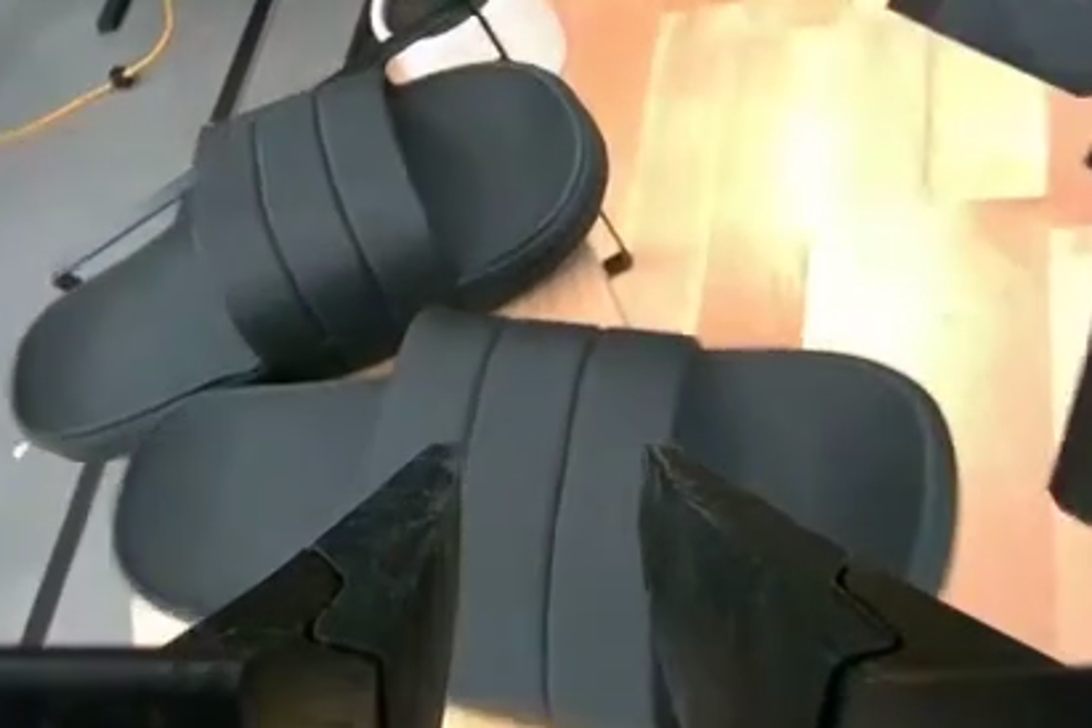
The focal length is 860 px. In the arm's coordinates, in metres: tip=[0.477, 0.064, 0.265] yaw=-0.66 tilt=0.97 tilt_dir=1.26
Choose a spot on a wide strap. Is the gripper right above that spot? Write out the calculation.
Wide strap: pixel (306, 216)
Going straight down, the gripper lands at: (833, 719)
Gap right in the picture ≈ -0.090 m
Gap up in the picture ≈ 0.113 m
Picture right, in the arm's axes = (cos(yaw), sin(yaw)) = (cos(-0.66), sin(-0.66)) = (0.790, -0.613)
Picture up, in the arm's axes = (-sin(yaw), cos(yaw)) = (0.613, 0.790)
Move = gap right · picture right + gap up · picture up = -0.090 · (0.790, -0.613) + 0.113 · (0.613, 0.790) = (-0.002, 0.144) m
Target = tip + move = (0.477, 0.064) + (-0.002, 0.144) = (0.475, 0.208) m
Length of the move = √((-0.002)² + 0.144²) = 0.144 m
Lined up (within 0.02 m)? 0.144 ≥ 0.02, so no
